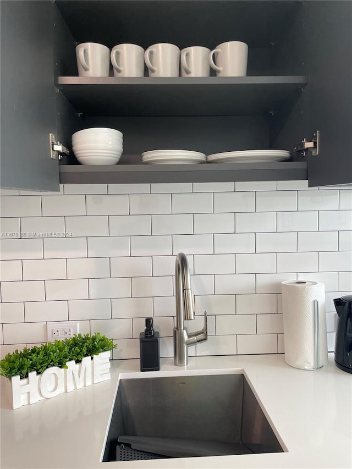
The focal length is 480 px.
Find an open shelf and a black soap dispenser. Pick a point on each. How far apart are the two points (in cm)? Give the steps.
Open shelf: at (180, 95), depth ≈ 145.8 cm
Black soap dispenser: at (149, 347), depth ≈ 158.1 cm
Difference in the image plane ≈ 79.4 cm
Depth difference = 158.1 − 145.8 = 12.3 cm
Total distance = √(difference in the image plane² + depth difference²) = √(79.4² + 12.3²) = 80.3 cm
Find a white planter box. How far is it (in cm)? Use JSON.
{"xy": [57, 380], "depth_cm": 146.0}
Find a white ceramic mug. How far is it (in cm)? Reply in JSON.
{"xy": [230, 59], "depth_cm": 142.0}
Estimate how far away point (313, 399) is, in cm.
140.8
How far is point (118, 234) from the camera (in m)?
1.67
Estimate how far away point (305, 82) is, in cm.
140.3
